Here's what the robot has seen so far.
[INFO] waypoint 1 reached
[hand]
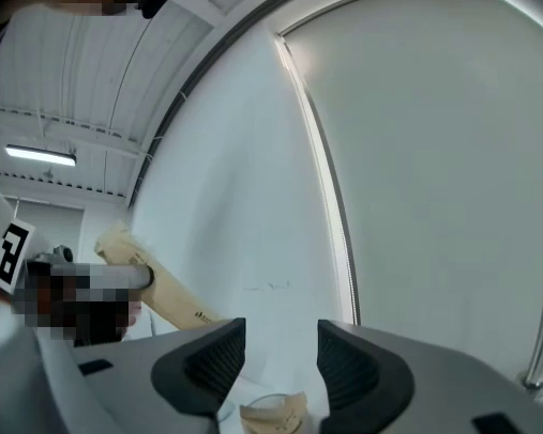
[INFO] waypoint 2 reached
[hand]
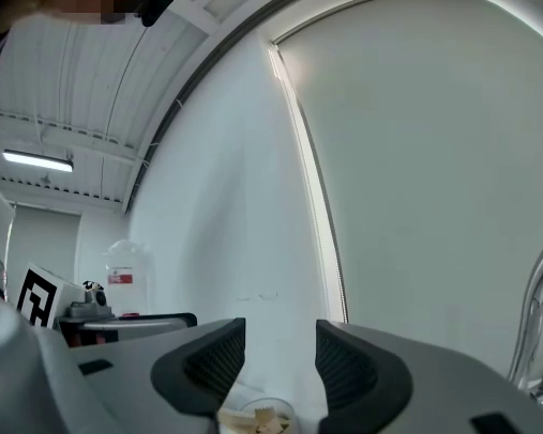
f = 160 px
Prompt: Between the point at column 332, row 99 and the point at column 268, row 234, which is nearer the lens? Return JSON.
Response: {"value": "point at column 268, row 234"}

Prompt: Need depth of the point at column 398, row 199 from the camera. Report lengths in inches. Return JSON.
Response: {"value_in": 12.1}

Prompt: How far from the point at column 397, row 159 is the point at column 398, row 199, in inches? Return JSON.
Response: {"value_in": 4.2}

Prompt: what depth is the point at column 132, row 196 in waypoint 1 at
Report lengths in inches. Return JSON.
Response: {"value_in": 114.8}

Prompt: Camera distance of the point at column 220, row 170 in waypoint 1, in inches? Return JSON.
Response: {"value_in": 19.0}

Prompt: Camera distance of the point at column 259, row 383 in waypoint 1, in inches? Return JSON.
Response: {"value_in": 9.0}

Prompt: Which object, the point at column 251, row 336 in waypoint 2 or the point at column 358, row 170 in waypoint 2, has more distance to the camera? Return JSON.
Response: {"value": "point at column 358, row 170 in waypoint 2"}

